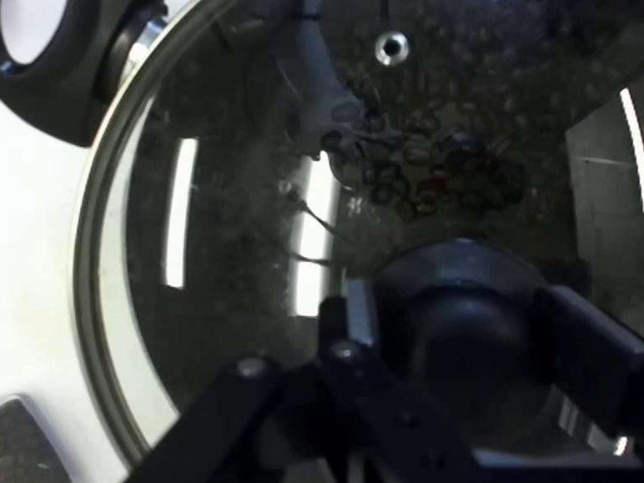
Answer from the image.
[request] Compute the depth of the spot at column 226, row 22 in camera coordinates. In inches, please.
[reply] 7.6 in or so.
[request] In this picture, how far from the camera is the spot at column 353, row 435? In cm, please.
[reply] Approximately 10.7 cm.
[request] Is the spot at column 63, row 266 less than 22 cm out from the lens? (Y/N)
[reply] N
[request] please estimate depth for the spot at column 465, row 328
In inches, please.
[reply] Approximately 5.8 in.
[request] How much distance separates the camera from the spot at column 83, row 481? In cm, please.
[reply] The camera is 42.6 cm from the spot at column 83, row 481.
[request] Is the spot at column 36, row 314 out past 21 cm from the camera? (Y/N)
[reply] Y
